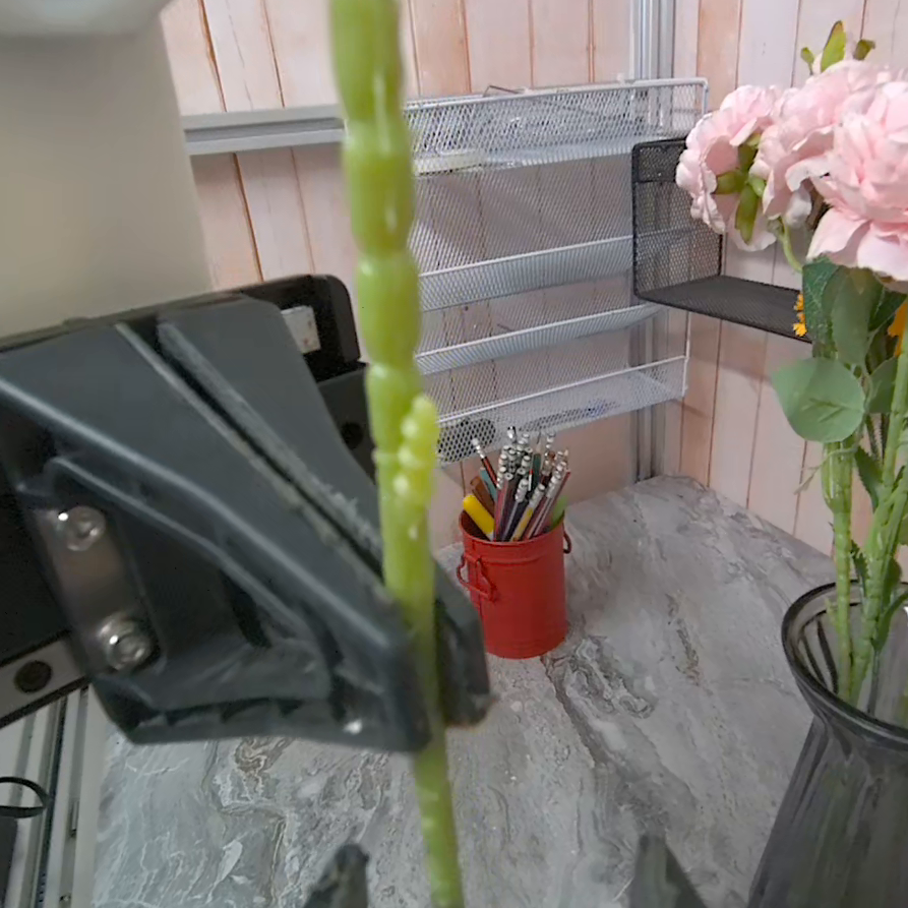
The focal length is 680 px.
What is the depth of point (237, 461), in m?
0.088
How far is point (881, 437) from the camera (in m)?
0.308
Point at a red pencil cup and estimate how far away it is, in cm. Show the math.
Position in the image: (515, 574)
Opposite edges: (512, 658), (513, 541)
Span in pixels = √((513 − 512)² + (658 − 541)²) = 117 px
Actual span ≈ 11.0 cm
Depth = focal length × actual span ÷ span in pixels = 680 × 11.0 ÷ 117 = 63.9 cm
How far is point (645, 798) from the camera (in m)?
0.488
